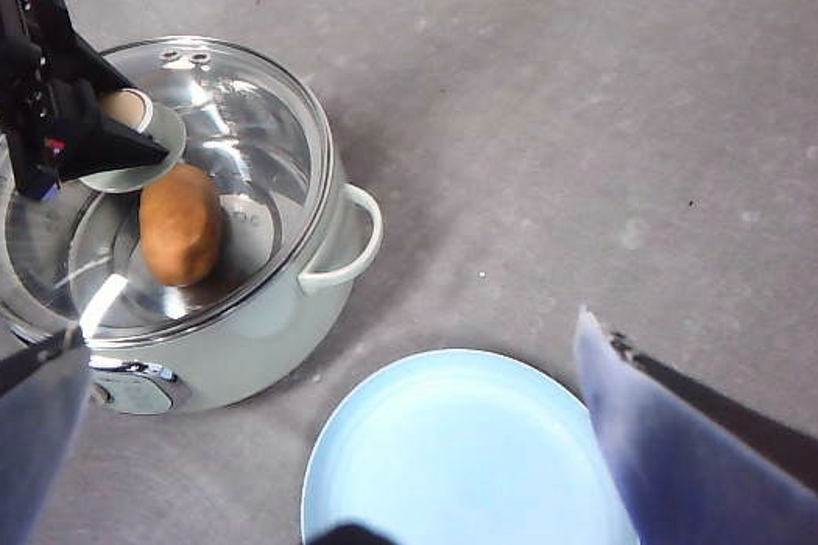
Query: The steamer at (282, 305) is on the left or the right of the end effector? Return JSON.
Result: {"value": "left"}
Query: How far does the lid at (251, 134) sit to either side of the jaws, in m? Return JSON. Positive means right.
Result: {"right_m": -0.067}
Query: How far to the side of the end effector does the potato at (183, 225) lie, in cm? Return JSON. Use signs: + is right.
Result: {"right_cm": -10.4}
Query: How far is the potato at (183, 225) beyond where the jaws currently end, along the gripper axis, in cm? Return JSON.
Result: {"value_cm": 32.7}
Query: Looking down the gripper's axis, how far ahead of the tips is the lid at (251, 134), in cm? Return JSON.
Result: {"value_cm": 41.1}
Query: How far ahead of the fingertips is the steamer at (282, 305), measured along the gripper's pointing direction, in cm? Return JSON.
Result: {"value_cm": 26.7}
